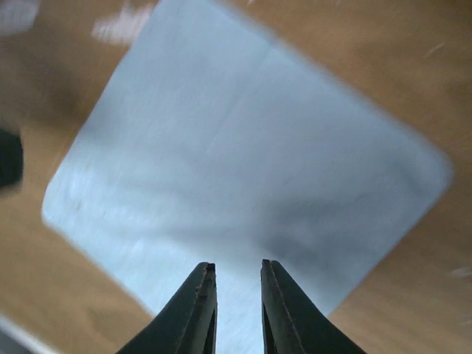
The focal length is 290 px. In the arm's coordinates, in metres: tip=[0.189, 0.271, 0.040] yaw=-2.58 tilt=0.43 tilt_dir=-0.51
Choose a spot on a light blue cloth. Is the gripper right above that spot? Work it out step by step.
Light blue cloth: pixel (222, 150)
Spot straight below the gripper: (254, 246)
Offset right in the image: about -0.014 m
Offset up in the image: about 0.042 m
Image right, in the arm's axes = (cos(yaw), sin(yaw)) = (cos(-2.58), sin(-2.58)) = (-0.846, -0.533)
Image up, in the arm's axes = (-sin(yaw), cos(yaw)) = (0.533, -0.846)
Move = offset right * image right + offset up * image up = -0.014 * (-0.846, -0.533) + 0.042 * (0.533, -0.846) = (0.034, -0.028) m
New position = tip + move = (0.189, 0.271) + (0.034, -0.028) = (0.223, 0.243) m
Length of the move = sqrt(0.034^2 + (-0.028)^2) = 0.044 m
Lined up (within 0.02 m)? 0.044 >= 0.02, so no
